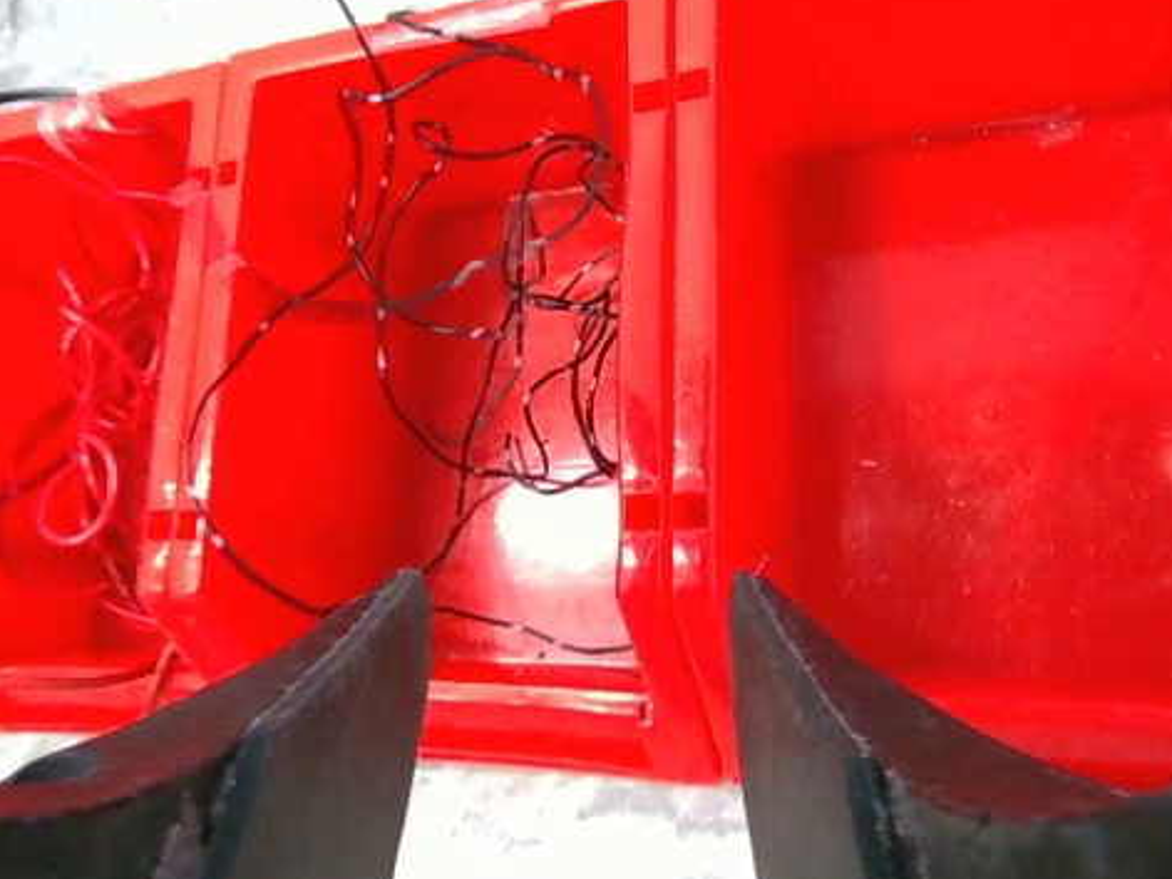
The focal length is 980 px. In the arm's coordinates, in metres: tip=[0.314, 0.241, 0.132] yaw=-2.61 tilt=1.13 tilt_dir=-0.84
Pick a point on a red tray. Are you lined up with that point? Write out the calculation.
Red tray: pixel (1031, 261)
Where the gripper would land if it went straight down: (670, 614)
Gap right in the image: about 0.070 m
Gap up in the image: about 0.092 m
Image right, in the arm's axes = (cos(yaw), sin(yaw)) = (cos(-2.61), sin(-2.61)) = (-0.862, -0.507)
Image up, in the arm's axes = (-sin(yaw), cos(yaw)) = (0.507, -0.862)
Move = gap right * image right + gap up * image up = 0.070 * (-0.862, -0.507) + 0.092 * (0.507, -0.862) = (-0.014, -0.115) m
New position = tip + move = (0.314, 0.241) + (-0.014, -0.115) = (0.300, 0.126) m
Length of the move = sqrt((-0.014)^2 + (-0.115)^2) = 0.116 m
Lined up (within 0.02 m)? 0.116 >= 0.02, so no
